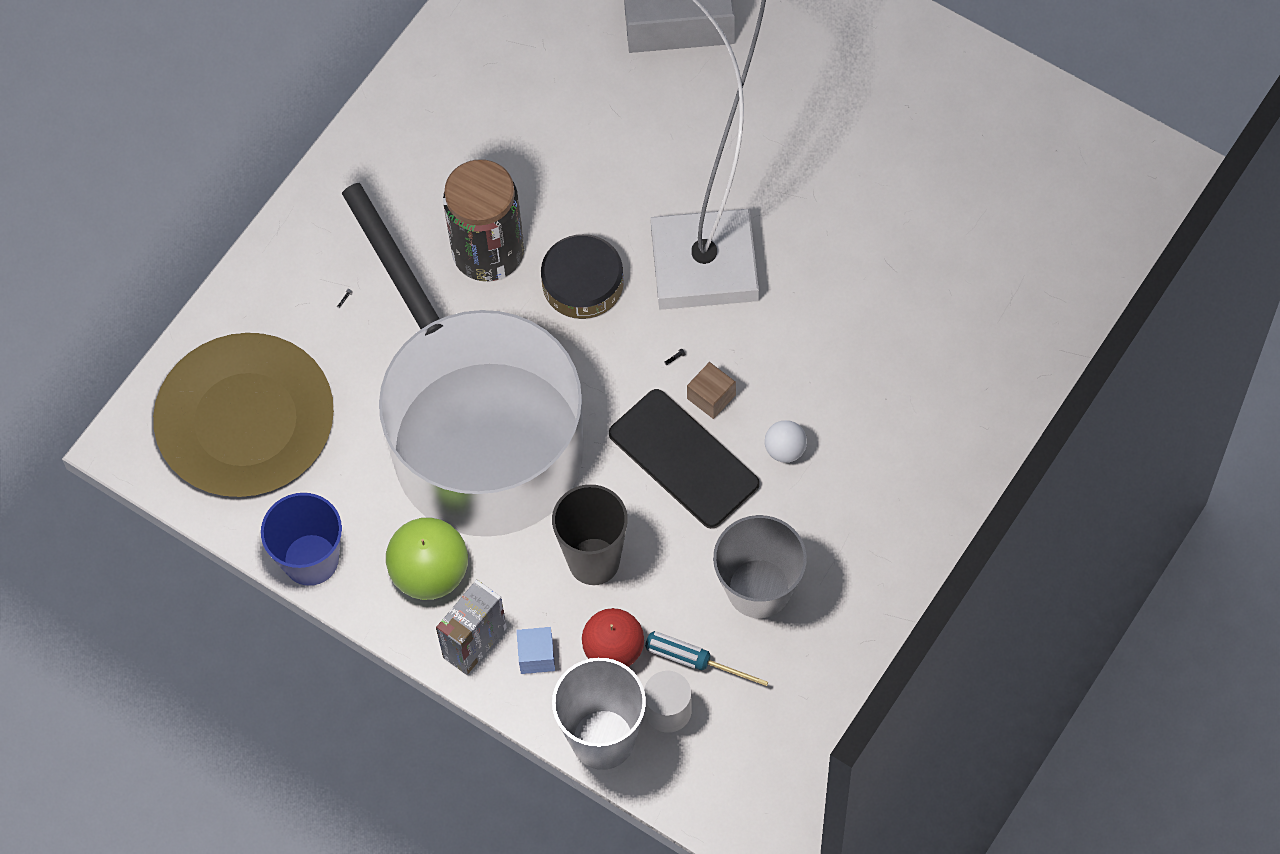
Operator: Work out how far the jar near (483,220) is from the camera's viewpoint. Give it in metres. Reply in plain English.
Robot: The depth of the jar near (483,220) is 3.11 m.
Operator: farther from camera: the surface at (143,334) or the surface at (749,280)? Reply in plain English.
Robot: In this photo, of the surface at (143,334) and the surface at (749,280), the more distant one is the surface at (143,334).
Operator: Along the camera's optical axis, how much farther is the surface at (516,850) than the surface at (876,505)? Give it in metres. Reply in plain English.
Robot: The offset in depth of the surface at (516,850) relative to the surface at (876,505) is 0.72 m.
